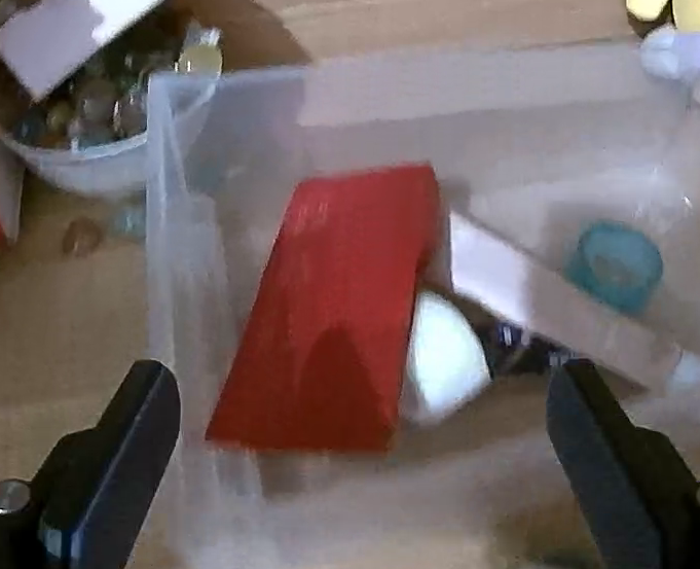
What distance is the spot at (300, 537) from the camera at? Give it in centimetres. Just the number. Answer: 14.1
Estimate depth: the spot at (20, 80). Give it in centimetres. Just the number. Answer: 23.1
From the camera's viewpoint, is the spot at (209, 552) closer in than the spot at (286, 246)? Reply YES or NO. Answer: YES
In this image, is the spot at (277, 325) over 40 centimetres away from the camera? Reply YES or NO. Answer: NO
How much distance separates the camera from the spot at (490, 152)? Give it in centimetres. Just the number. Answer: 27.8
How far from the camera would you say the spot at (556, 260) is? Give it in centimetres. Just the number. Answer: 27.0
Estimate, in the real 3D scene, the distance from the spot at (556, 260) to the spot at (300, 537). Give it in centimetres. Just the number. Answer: 17.9
